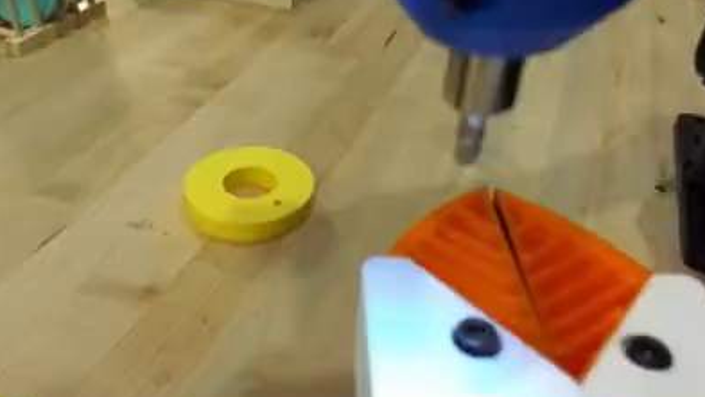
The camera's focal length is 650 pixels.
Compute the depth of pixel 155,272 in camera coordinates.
15.7 inches
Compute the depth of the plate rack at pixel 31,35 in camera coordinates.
24.5 inches
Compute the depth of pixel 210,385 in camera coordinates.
13.3 inches
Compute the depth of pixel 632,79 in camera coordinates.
25.1 inches
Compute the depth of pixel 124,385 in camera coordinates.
13.2 inches
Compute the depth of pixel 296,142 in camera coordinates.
20.5 inches
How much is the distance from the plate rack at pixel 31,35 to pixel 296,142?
12.2 inches
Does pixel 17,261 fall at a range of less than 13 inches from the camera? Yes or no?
no
